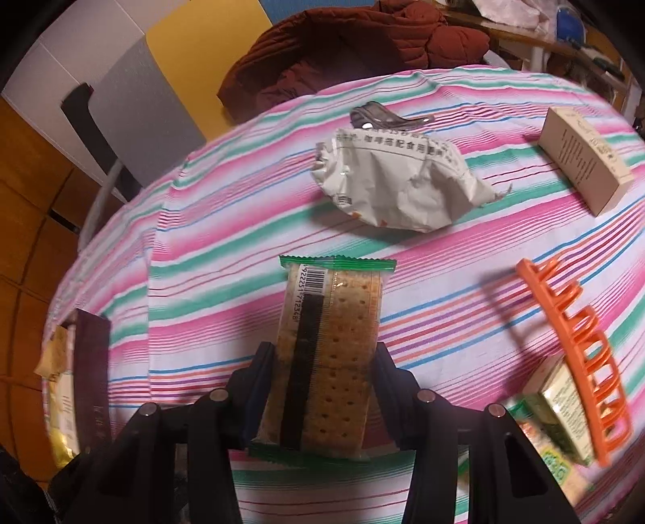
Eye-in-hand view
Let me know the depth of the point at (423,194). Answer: Roughly 11.1 centimeters from the viewpoint.
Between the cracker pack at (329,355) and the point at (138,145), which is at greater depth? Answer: The point at (138,145) is more distant.
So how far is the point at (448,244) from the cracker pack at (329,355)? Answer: About 10.5 centimeters.
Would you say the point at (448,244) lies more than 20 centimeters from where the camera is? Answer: nope
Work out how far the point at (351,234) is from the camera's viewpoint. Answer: Looks like 17.0 centimeters.
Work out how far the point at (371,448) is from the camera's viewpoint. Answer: Its depth is about 11.4 centimeters.
